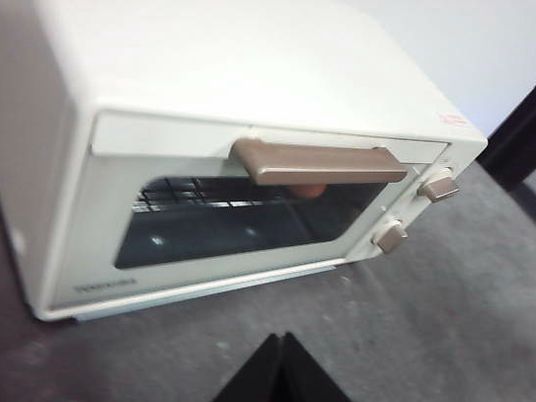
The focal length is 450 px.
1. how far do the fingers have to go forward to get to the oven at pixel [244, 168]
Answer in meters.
0.137 meters
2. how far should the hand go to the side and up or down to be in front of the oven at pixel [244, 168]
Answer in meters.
0.022 meters left; 0.021 meters up
